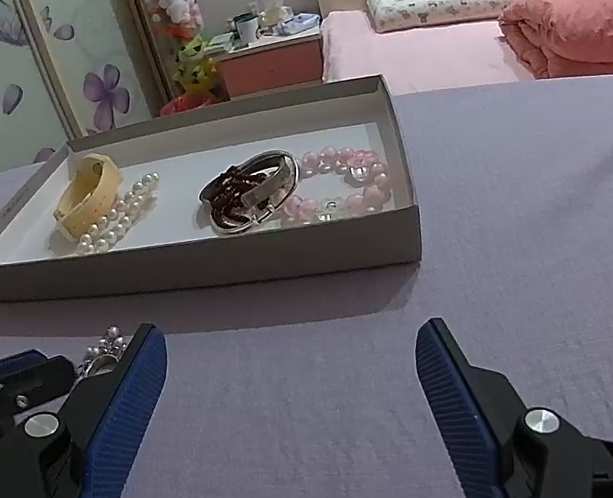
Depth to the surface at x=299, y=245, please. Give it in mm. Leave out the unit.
239
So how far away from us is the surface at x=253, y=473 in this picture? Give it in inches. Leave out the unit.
6.7
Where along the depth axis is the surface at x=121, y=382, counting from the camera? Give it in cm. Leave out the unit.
9.1
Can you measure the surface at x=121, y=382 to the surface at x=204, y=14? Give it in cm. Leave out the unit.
232.0
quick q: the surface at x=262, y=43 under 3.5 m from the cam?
Yes.
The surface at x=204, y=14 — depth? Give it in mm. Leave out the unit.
2051
